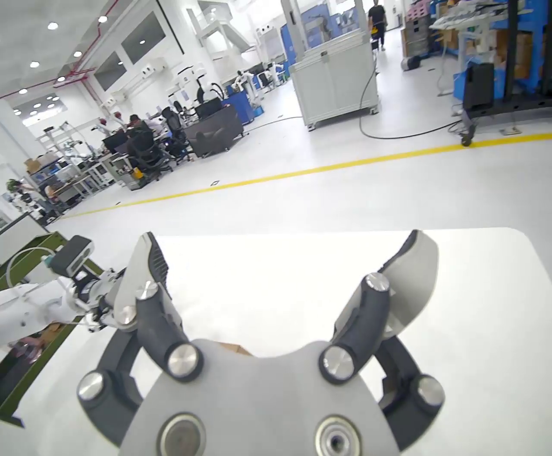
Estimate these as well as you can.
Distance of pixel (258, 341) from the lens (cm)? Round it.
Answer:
35
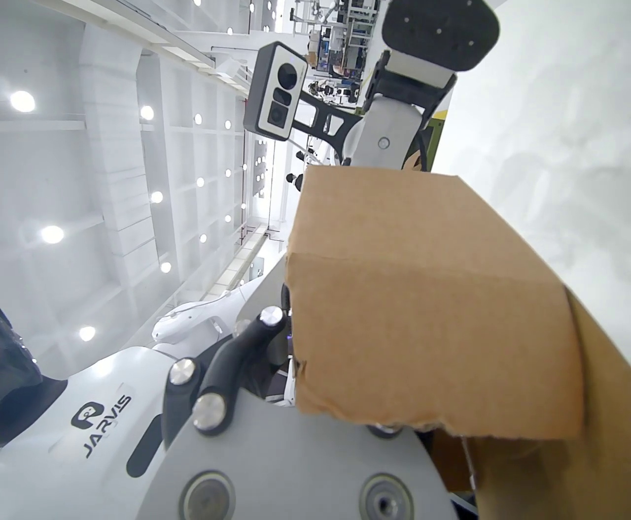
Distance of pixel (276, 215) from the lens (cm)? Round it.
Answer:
717
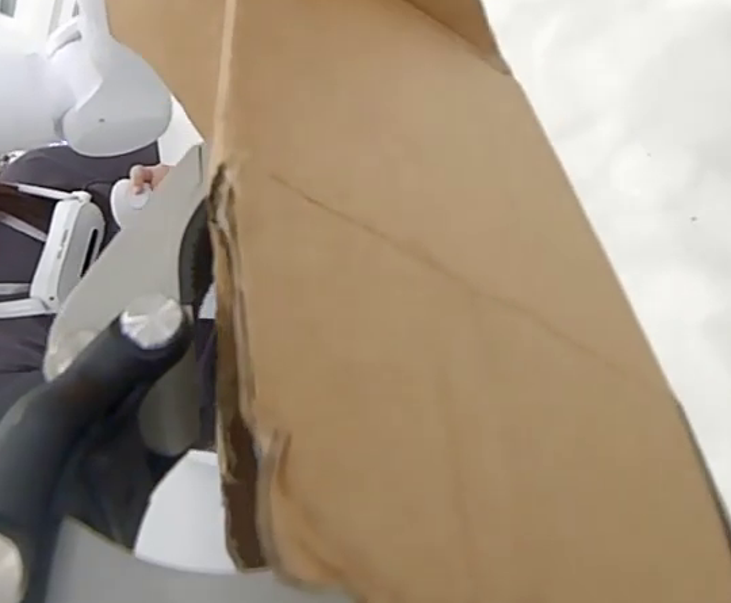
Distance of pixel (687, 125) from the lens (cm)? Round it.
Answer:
32
